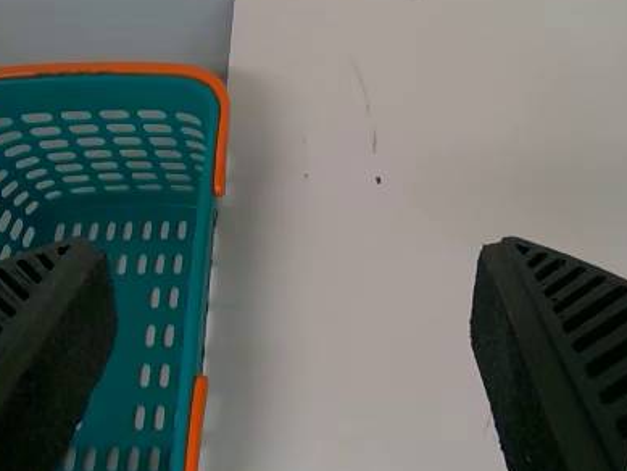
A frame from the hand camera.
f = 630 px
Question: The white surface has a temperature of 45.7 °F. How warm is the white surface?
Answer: 45.7 °F

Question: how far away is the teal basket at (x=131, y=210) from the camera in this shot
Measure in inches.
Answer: 25.5 inches.

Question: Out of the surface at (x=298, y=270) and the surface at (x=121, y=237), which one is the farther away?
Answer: The surface at (x=121, y=237).

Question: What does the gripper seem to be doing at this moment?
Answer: Hovering open, holding nothing

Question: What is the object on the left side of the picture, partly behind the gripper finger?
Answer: It is a teal plastic basket with an orange rim.

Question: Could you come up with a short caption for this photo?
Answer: Open gripper above a white surface

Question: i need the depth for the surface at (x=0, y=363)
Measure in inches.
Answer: 3.4 inches.

